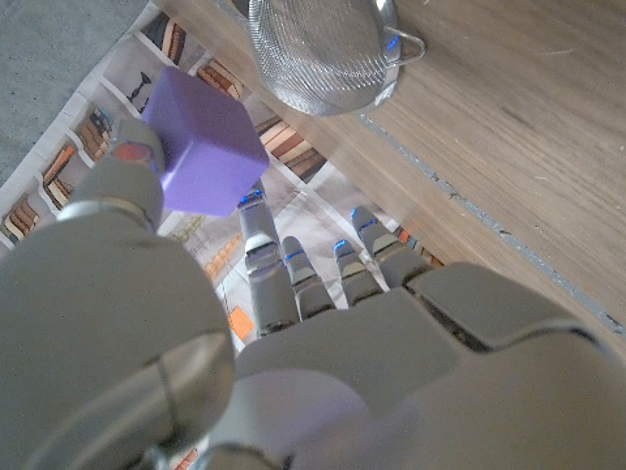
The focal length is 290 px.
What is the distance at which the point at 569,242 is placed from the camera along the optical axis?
0.739 ft

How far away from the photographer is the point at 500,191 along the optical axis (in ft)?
0.802

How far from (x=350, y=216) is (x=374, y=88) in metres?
0.374

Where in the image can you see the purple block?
[205,144]

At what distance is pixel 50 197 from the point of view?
756 millimetres

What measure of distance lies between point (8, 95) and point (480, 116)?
3.255 ft

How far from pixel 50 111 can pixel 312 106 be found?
893 mm

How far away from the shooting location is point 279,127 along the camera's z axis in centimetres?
64.9

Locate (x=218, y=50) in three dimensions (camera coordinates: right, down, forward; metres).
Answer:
(-0.199, -0.357, 0.625)

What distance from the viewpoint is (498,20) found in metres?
0.145

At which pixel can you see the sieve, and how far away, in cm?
(321, 52), 20.5 cm

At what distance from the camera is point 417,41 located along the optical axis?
19.0cm

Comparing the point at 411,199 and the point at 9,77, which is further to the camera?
the point at 9,77

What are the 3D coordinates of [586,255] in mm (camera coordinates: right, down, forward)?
(208, 14, 221)

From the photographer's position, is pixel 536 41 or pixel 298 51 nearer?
pixel 536 41

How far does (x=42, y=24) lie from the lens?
26.07 inches

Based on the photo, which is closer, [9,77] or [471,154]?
[471,154]

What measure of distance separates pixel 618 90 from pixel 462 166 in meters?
0.131

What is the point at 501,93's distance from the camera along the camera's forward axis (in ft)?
0.572
